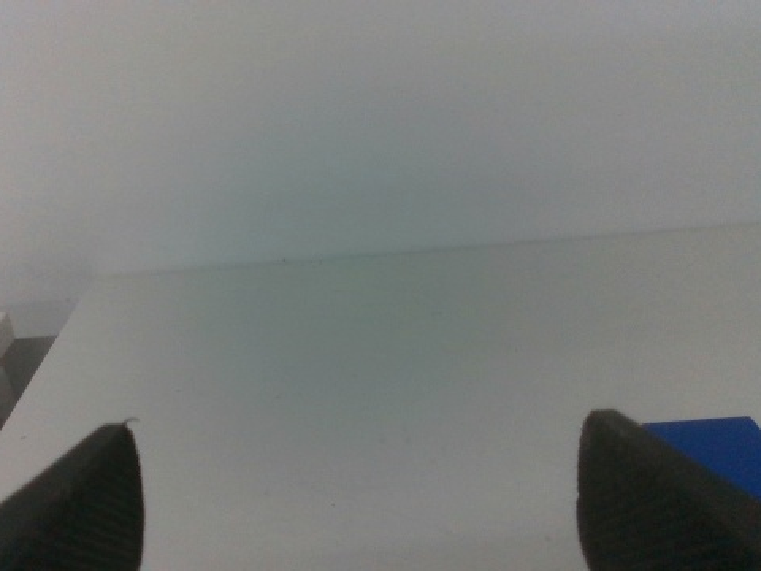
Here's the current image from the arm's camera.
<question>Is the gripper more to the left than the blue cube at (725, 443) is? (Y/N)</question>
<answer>Y</answer>
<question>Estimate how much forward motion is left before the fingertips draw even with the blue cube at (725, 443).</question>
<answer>16.2 centimetres</answer>
